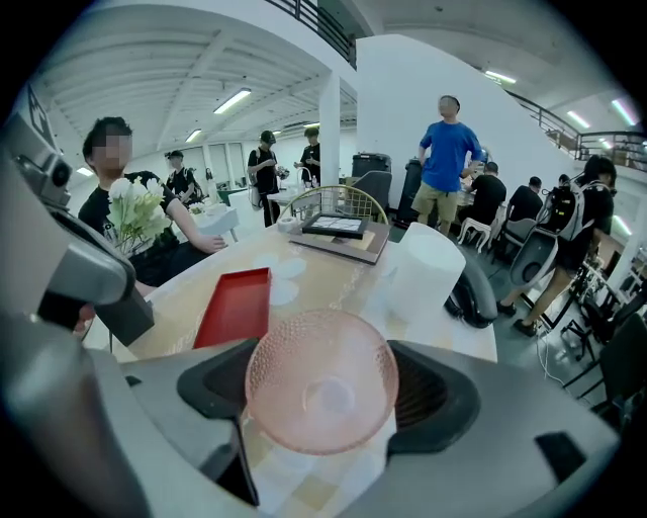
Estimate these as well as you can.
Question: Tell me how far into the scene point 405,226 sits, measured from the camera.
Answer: 2.16 meters

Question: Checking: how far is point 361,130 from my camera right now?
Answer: 2.13 meters

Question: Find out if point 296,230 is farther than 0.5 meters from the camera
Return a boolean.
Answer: false

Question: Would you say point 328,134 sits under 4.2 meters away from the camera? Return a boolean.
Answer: true

